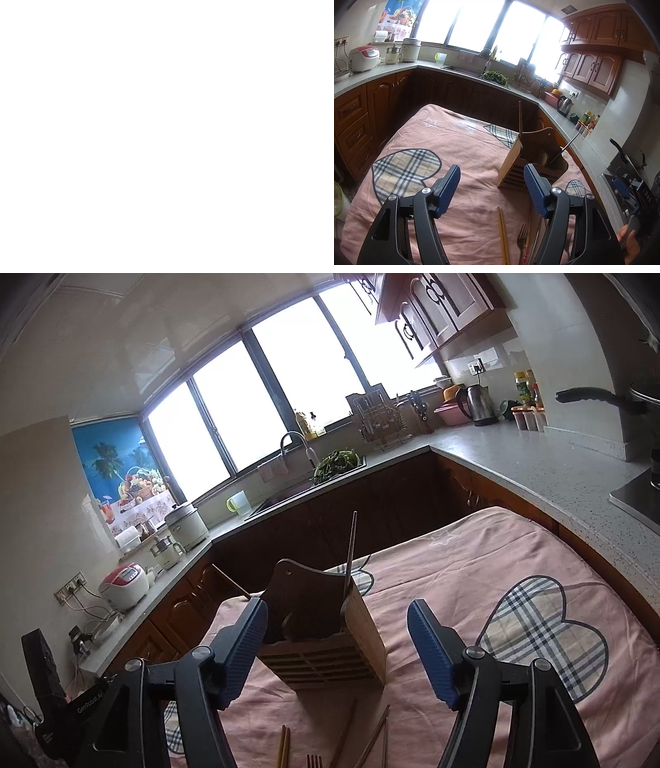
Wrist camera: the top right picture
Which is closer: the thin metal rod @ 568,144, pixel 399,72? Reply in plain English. From the camera's viewpoint, the closer of the thin metal rod @ 568,144 and pixel 399,72 is the thin metal rod @ 568,144.
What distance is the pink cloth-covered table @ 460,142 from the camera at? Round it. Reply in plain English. Along the camera's viewing axis, the pink cloth-covered table @ 460,142 is 40 centimeters out.
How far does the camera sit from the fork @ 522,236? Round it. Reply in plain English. The distance from the camera to the fork @ 522,236 is 21 centimeters.
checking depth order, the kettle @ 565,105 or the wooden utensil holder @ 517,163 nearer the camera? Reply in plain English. When the kettle @ 565,105 and the wooden utensil holder @ 517,163 are compared by distance to the camera, the closer is the wooden utensil holder.
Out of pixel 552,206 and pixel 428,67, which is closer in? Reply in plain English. Between pixel 428,67 and pixel 552,206, the nearer to the camera turns out to be pixel 552,206.
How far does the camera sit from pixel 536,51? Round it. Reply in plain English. The camera is separated from pixel 536,51 by 160 centimeters.
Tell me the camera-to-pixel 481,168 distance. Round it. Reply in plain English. In camera coordinates, pixel 481,168 has a depth of 35 centimeters.
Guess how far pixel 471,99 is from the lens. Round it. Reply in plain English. Relative to the camera, pixel 471,99 sits at a depth of 129 centimeters.
